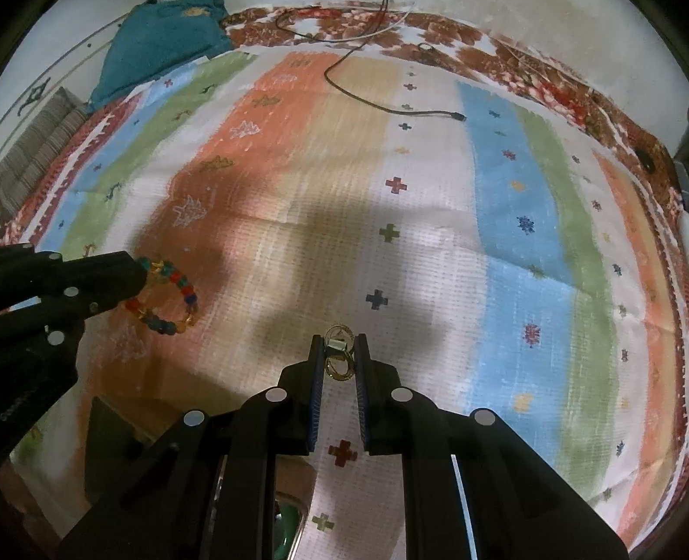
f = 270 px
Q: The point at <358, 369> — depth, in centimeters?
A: 9.8cm or so.
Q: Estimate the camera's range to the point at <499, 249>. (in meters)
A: I'd estimate 0.213m.
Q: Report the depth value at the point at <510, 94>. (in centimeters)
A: 37.1cm from the camera.
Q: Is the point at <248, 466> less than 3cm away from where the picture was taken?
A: no
